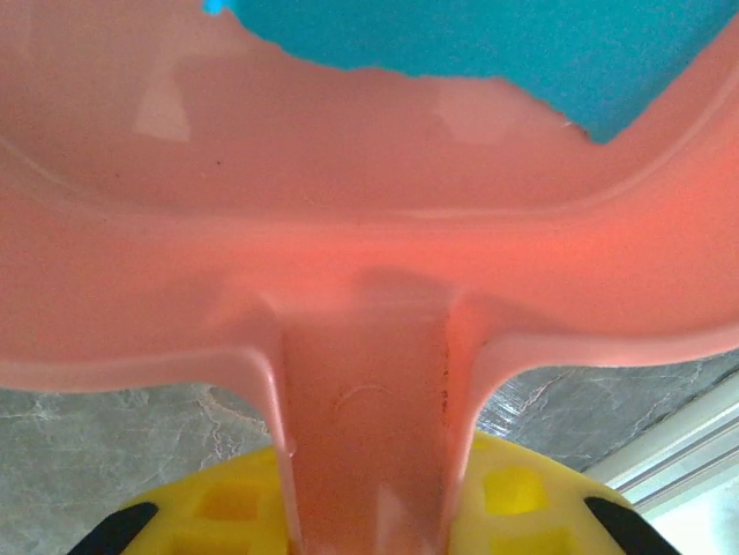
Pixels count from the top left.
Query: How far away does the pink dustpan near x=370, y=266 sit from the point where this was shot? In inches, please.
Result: Roughly 2.6 inches.
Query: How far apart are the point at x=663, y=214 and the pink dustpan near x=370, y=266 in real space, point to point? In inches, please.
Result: ~1.9 inches
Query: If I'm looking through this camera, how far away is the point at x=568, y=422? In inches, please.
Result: The depth is 6.6 inches.
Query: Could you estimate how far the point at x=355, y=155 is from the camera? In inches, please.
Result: It's roughly 3.0 inches from the lens.
